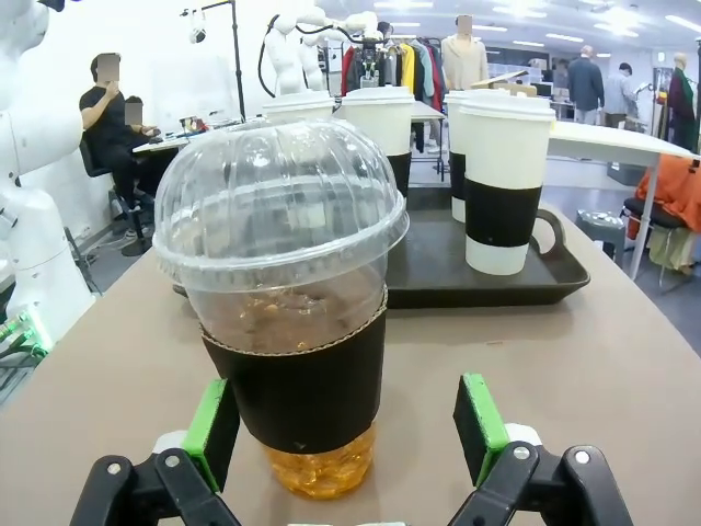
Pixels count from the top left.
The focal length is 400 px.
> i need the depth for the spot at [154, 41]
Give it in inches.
approximately 89.5 inches
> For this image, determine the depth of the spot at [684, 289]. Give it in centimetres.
approximately 185.3 centimetres
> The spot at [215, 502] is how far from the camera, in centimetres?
approximately 7.5 centimetres
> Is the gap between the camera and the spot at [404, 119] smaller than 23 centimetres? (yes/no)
no
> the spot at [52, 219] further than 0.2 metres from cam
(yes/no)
yes
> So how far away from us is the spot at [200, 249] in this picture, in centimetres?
approximately 11.0 centimetres
